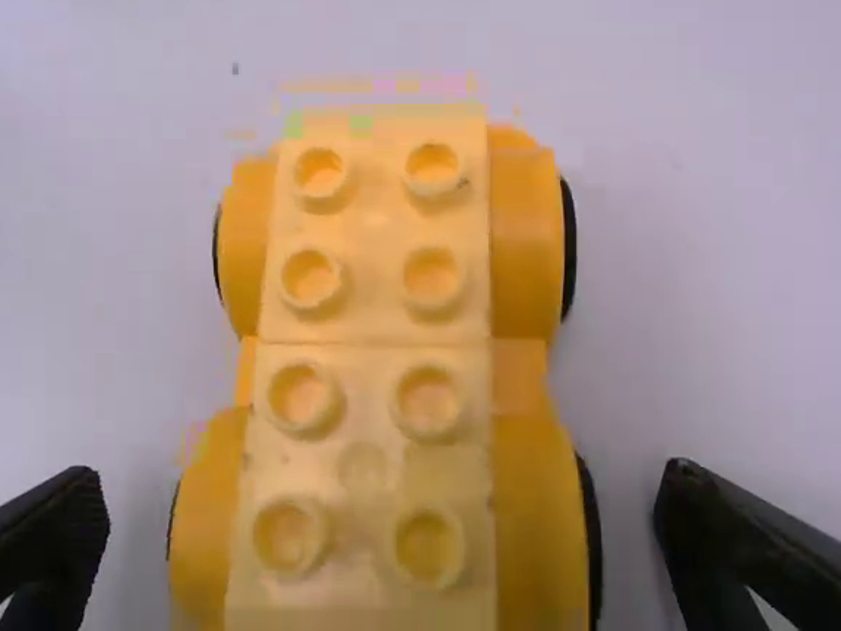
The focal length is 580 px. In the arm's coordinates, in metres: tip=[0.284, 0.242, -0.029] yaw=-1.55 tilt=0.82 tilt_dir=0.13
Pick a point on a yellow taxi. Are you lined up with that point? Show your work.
Yellow taxi: pixel (373, 368)
Where the gripper would land if lowered vertically: (378, 496)
Gap right in the picture ≈ 0.003 m
Gap up in the picture ≈ 0.015 m
Picture right, in the arm's axes = (cos(yaw), sin(yaw)) = (cos(-1.55), sin(-1.55)) = (0.021, -1.000)
Picture up, in the arm's axes = (-sin(yaw), cos(yaw)) = (1.000, 0.021)
Move = gap right × picture right + gap up × picture up = 0.003 × (0.021, -1.000) + 0.015 × (1.000, 0.021) = (0.015, -0.003) m
Target = tip + move = (0.284, 0.242) + (0.015, -0.003) = (0.299, 0.239) m
Length of the move = √(0.015² + (-0.003)²) = 0.015 m
Lined up (within 0.02 m)? 0.015 < 0.02, so yes
